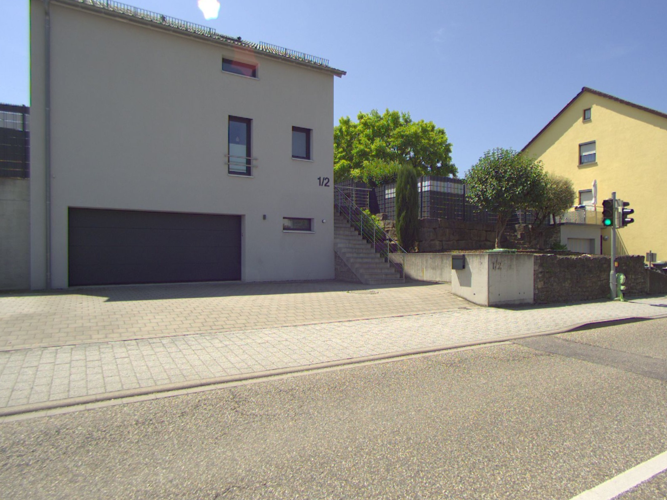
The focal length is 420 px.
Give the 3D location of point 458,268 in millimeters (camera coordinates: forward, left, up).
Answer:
(11215, -3353, -476)

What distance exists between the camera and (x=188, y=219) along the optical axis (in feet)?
43.1

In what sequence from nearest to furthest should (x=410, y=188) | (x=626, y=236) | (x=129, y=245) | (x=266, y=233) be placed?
(x=129, y=245) → (x=266, y=233) → (x=410, y=188) → (x=626, y=236)

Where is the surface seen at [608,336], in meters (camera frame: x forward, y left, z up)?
(7.78, -5.09, -1.54)

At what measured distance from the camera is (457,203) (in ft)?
58.8

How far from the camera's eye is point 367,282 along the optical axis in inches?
525

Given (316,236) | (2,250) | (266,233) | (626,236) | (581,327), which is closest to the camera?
(581,327)

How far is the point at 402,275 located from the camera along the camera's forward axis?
1422cm

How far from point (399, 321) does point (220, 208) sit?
25.0ft

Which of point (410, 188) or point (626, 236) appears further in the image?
point (626, 236)

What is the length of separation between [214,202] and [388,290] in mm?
6167

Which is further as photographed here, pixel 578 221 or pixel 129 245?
pixel 578 221

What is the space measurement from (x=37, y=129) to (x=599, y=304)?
15.5m

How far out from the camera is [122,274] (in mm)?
12177

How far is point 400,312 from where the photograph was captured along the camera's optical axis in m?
8.92

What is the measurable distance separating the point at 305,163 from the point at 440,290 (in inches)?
257

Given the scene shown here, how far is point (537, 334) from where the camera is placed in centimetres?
756

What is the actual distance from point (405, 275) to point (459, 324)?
7.50 metres

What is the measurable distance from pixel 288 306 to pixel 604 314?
704 centimetres

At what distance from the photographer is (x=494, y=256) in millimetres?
10711

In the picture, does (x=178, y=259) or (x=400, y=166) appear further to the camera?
(x=400, y=166)

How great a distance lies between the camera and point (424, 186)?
1728cm

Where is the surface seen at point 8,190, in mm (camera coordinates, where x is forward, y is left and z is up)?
(10493, 8299, 1465)
